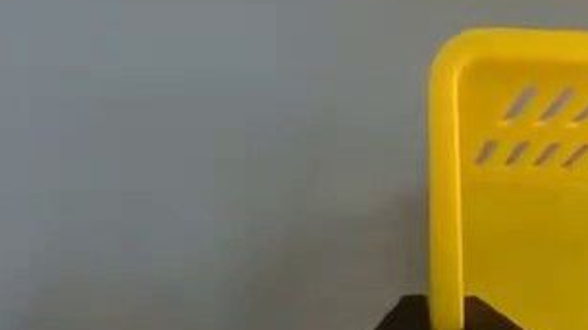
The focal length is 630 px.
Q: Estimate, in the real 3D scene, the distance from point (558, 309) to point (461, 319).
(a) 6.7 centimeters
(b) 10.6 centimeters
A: (a)
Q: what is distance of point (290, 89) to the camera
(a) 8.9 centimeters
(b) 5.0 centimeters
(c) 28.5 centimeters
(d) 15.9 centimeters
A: (d)
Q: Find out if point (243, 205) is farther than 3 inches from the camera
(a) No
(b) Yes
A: (b)
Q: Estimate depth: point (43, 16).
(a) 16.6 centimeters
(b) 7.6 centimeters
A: (a)
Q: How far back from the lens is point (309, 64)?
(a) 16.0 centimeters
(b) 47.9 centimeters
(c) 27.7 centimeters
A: (a)
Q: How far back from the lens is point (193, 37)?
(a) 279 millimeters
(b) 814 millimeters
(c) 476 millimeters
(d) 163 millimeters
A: (d)
